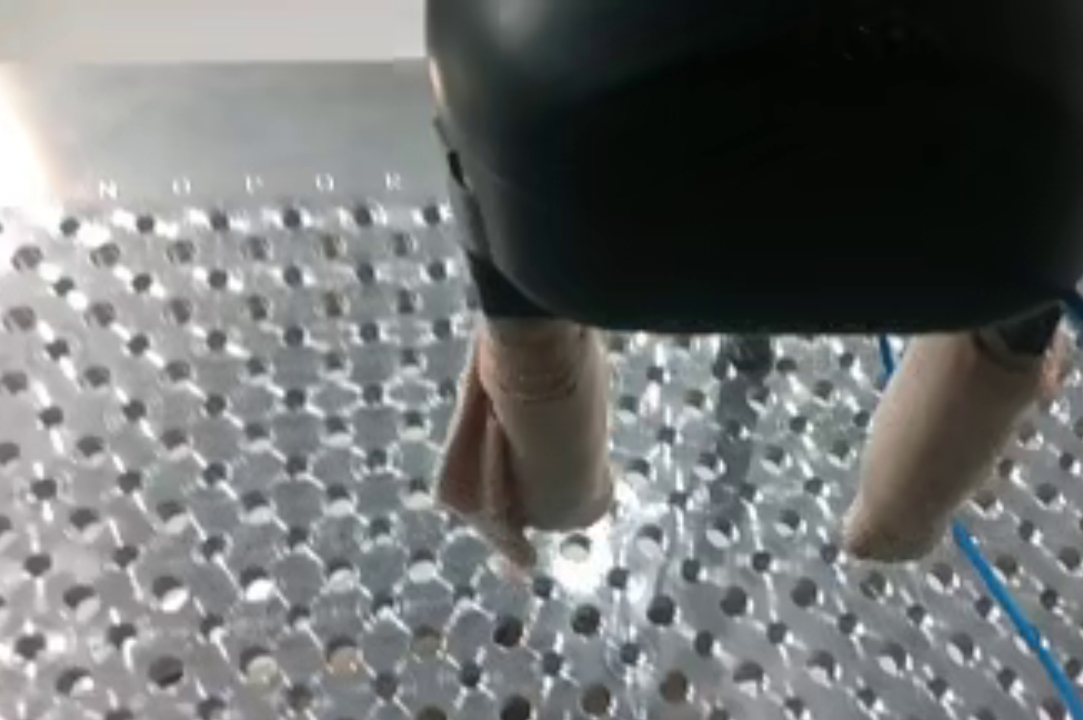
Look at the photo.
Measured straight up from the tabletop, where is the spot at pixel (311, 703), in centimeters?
0.0 centimeters
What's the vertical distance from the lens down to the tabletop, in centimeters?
25.7 centimeters
